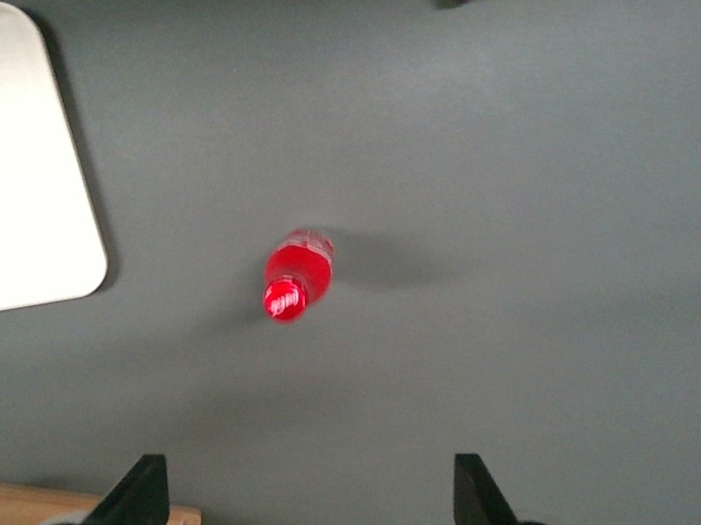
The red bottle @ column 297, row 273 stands 0.179 metres high.
